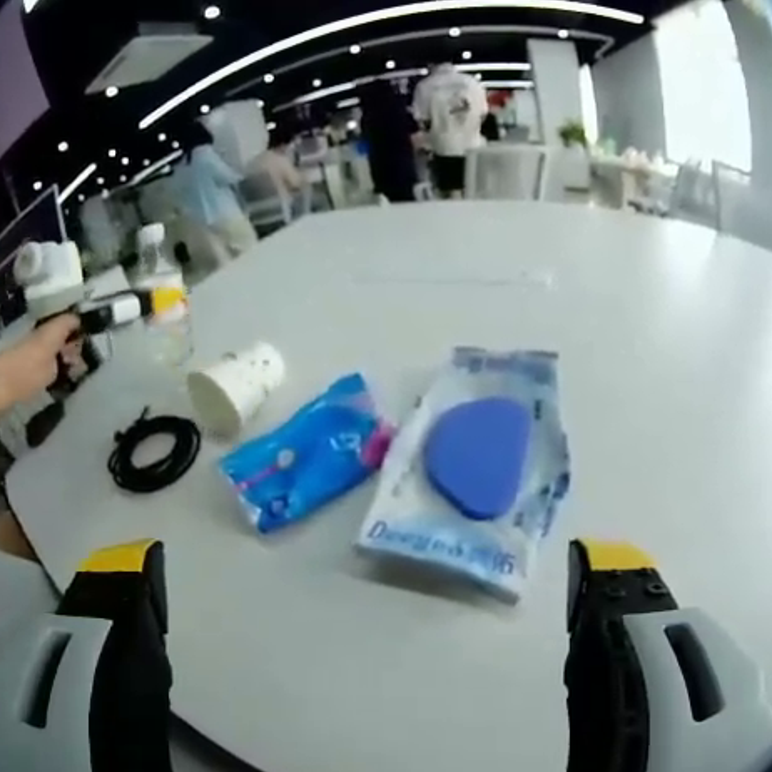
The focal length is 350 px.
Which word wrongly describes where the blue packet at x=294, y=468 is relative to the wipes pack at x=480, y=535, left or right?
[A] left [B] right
[B]

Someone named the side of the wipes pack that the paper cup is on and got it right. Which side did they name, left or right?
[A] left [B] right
[A]

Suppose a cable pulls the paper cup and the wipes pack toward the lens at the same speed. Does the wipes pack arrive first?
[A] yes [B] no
[A]

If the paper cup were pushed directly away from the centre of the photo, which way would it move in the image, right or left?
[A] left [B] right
[A]

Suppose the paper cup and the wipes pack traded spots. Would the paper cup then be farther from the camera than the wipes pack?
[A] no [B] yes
[A]

